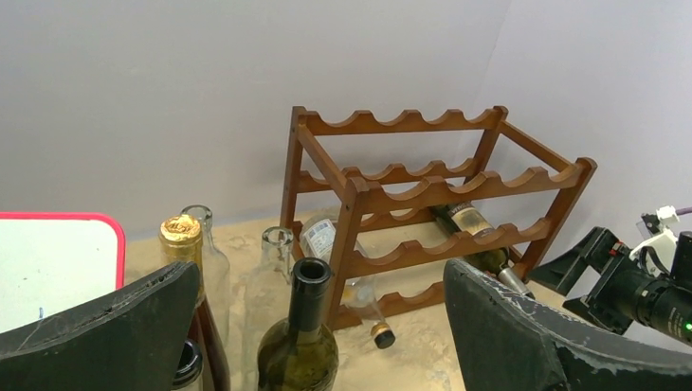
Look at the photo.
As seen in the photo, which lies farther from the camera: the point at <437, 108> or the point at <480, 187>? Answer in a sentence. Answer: Measured from the camera, the farther of the point at <437, 108> and the point at <480, 187> is the point at <437, 108>.
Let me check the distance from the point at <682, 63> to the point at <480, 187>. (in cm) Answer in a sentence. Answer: The actual distance between the point at <682, 63> and the point at <480, 187> is close to 36.9 cm.
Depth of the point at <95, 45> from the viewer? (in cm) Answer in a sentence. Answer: The camera depth at the point at <95, 45> is 52.2 cm.
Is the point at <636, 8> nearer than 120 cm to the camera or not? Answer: Yes.
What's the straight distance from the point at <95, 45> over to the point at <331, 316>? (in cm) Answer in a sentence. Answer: The actual distance between the point at <95, 45> and the point at <331, 316> is close to 48.2 cm.
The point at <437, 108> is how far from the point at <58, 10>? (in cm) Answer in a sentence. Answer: The actual distance between the point at <58, 10> and the point at <437, 108> is close to 68.1 cm.
